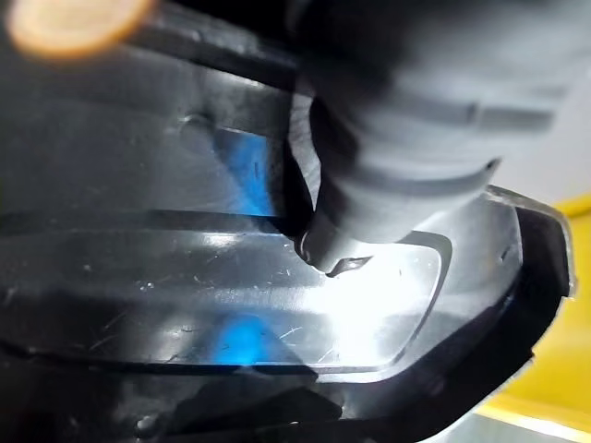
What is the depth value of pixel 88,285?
The depth is 11.9 cm.
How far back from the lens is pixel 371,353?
It's 16.6 cm away.
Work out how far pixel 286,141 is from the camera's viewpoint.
Close to 11.2 cm.
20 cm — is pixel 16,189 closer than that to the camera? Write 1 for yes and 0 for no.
1
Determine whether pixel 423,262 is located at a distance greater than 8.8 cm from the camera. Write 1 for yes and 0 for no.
1
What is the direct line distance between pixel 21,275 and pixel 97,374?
Straight line: 5.8 cm.
